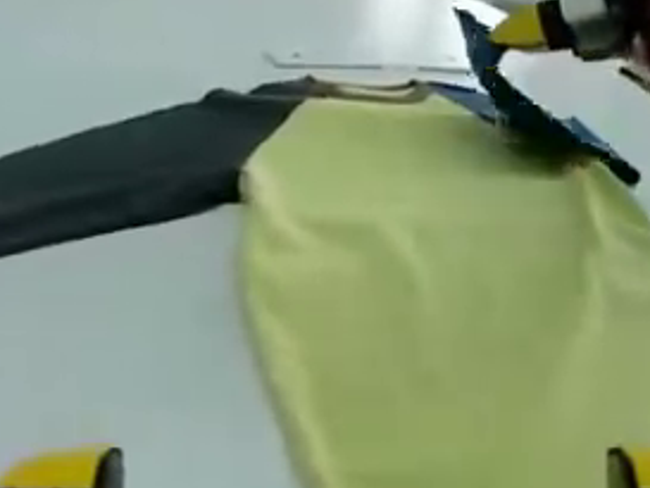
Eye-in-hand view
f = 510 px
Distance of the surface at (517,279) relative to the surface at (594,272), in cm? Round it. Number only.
7
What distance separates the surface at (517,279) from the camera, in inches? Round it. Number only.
11
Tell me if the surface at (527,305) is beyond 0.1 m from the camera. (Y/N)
Y.
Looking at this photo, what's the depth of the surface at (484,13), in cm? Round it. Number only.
103
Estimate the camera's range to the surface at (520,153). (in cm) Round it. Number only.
42
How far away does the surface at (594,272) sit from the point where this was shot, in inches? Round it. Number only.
12
